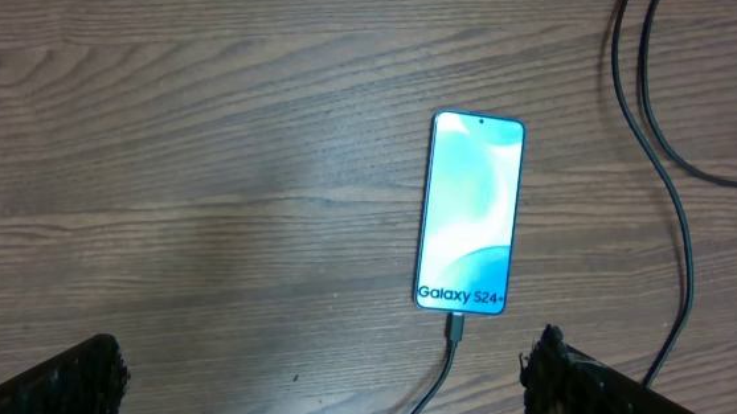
Give an estimate of the overall length of the phone at (478, 140).
6.1 inches
How much jaw opening does the phone at (478, 140) require?
3.0 inches
